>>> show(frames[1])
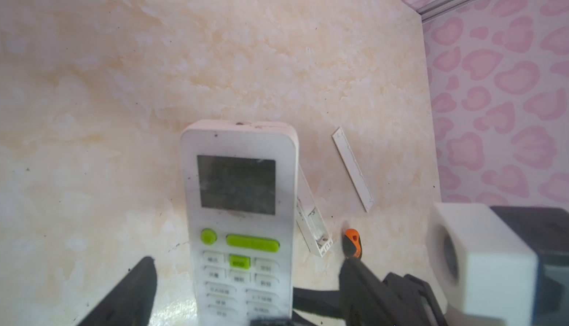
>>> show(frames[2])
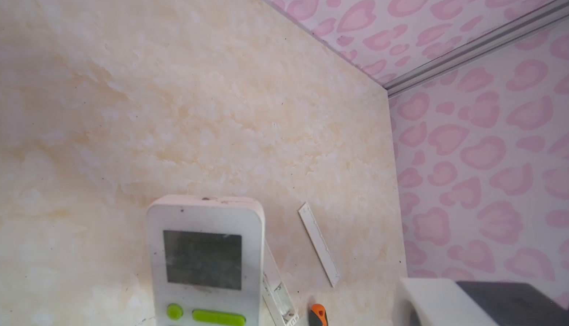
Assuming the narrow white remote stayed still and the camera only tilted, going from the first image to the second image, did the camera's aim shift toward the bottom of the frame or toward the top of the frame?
toward the top of the frame
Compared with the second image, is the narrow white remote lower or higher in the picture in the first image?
higher
